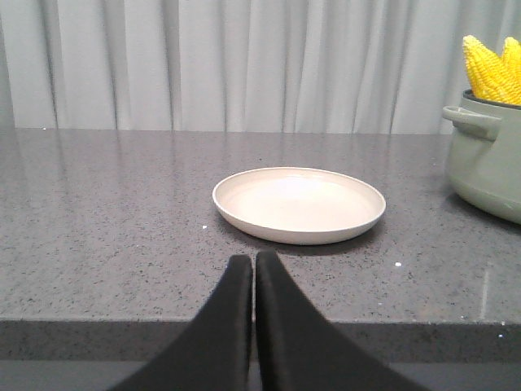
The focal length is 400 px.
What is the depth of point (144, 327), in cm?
30.6
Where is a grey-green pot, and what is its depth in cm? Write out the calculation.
Position in the image: (483, 162)
Edge pixels: (481, 99), (481, 208)
Span in pixels = 208 - 99 = 109 px
Physical span ≈ 12.4 cm
Depth = focal length * physical span / span in pixels = 400 * 12.4 / 109 = 45.5 cm
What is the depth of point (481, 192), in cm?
46.0
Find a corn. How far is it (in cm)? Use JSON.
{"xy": [492, 83], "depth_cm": 47.4}
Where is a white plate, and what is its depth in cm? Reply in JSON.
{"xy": [294, 205], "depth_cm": 49.4}
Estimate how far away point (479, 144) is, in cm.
45.8
